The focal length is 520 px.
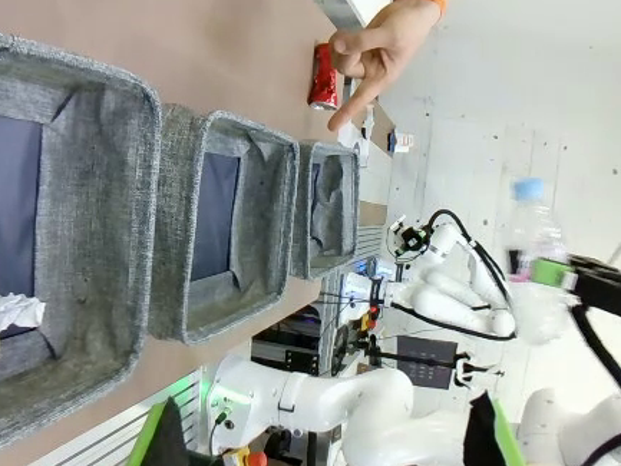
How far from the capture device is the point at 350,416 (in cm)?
93.8

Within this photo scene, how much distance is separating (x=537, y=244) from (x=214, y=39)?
0.427 metres

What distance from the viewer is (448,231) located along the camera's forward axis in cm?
197.2

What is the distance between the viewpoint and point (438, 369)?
2.411 metres

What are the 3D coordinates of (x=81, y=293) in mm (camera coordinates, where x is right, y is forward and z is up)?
(-185, 390, -46)

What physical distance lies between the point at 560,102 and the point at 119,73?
3472 millimetres

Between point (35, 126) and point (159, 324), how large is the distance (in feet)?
0.685

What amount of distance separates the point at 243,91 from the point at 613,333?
3312 mm

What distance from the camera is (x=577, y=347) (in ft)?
10.337

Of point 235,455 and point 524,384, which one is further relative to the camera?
point 524,384

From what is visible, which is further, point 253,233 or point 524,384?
point 524,384

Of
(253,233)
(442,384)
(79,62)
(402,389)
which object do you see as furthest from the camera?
(442,384)

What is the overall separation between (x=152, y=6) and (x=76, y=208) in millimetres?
219

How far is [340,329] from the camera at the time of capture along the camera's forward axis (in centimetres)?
204.0

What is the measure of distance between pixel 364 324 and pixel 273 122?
159.2cm

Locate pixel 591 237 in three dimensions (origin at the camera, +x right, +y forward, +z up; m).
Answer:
(1.880, 3.132, 0.001)

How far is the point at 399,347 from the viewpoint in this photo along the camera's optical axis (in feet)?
8.271

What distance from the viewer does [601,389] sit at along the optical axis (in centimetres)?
309.2

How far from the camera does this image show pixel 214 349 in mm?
692

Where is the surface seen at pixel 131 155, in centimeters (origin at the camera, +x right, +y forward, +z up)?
(-13.0, 36.2, 5.8)

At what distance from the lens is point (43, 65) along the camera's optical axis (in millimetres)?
266

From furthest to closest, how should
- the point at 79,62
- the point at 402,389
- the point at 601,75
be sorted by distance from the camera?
the point at 601,75, the point at 402,389, the point at 79,62

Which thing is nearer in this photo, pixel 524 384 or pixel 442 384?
pixel 442 384
